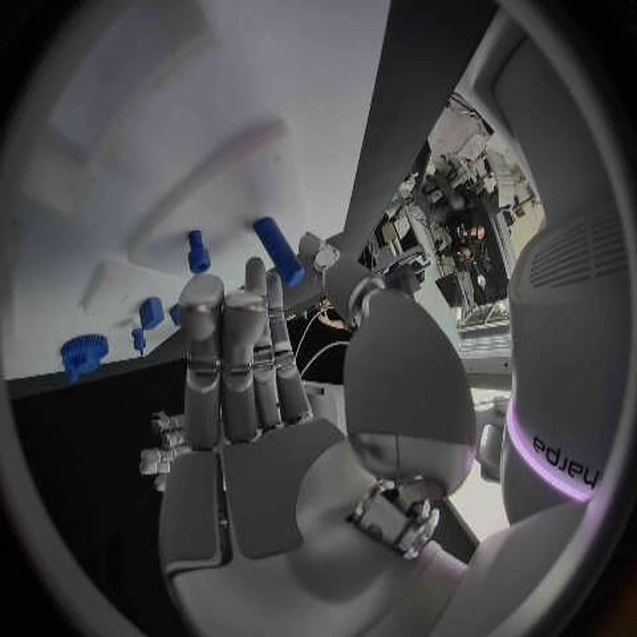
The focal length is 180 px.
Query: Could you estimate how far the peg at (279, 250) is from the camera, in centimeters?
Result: 11.3 cm
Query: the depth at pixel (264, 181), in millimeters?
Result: 93 mm
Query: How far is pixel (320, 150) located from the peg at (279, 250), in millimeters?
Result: 58 mm
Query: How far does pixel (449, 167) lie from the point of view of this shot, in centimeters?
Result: 159.5 cm
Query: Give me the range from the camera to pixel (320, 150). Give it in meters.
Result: 0.092 m
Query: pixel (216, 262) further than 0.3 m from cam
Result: no
